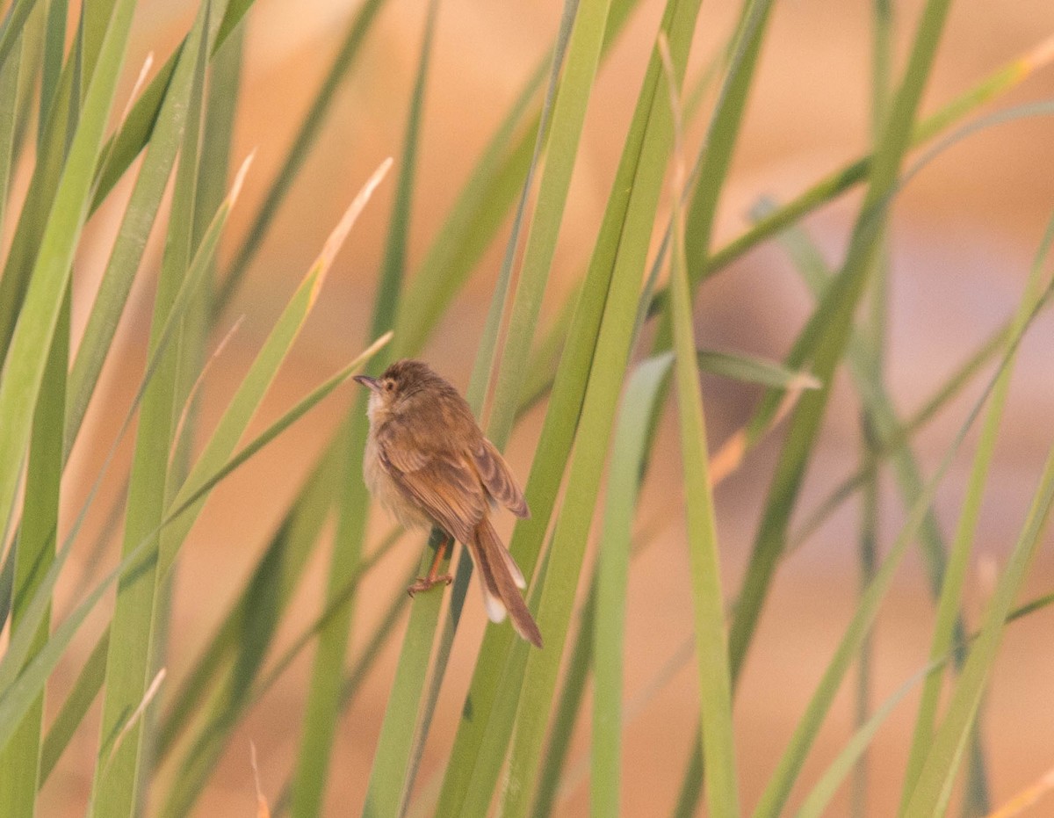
### Not the length, the width: how wide is the small brown bird at (443, 480)?
approx. 4.1 cm

